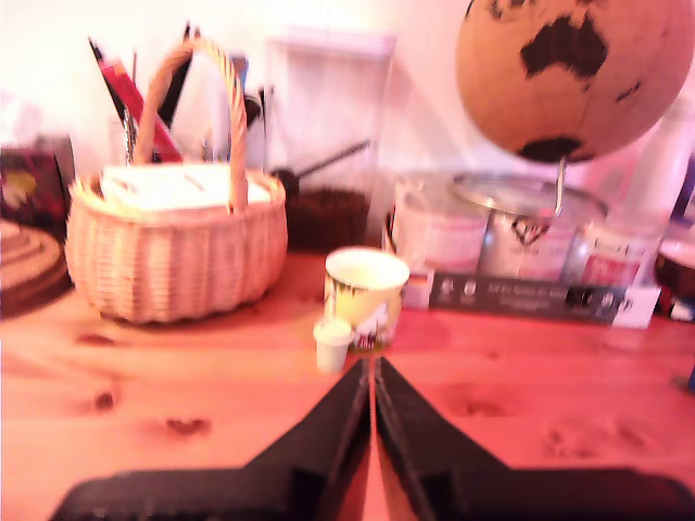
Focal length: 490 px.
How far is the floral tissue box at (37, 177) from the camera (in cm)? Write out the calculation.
Actual size ≈ 10.6 cm
Opposite edges: (37, 139), (37, 227)
Apparent size = 227 − 139 = 88 px
Depth = focal length × actual size ÷ apparent size = 490 × 10.6 ÷ 88 = 59.0 cm
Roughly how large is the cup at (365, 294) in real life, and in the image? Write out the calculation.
Actual size ≈ 10.8 cm
Opposite edges: (362, 350), (368, 247)
Apparent size = √((368 − 362)² + (350 − 247)²) = 103 px
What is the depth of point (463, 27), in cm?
55.0
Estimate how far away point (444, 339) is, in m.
0.518
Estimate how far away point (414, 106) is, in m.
0.718
